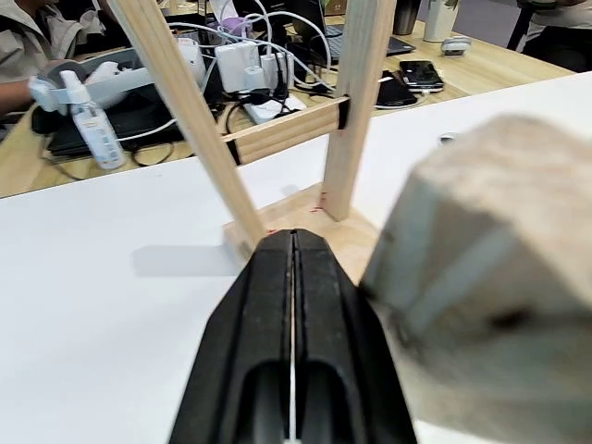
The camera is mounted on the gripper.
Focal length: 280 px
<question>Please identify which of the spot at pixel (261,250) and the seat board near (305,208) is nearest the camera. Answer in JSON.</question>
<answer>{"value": "spot at pixel (261,250)"}</answer>
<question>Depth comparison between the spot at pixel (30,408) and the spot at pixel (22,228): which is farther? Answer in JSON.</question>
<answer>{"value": "spot at pixel (22,228)"}</answer>
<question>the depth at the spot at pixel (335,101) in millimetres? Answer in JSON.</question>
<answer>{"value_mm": 235}</answer>
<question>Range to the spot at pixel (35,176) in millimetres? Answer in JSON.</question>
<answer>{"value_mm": 447}</answer>
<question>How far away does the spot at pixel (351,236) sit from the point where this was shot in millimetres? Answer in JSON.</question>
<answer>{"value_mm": 292}</answer>
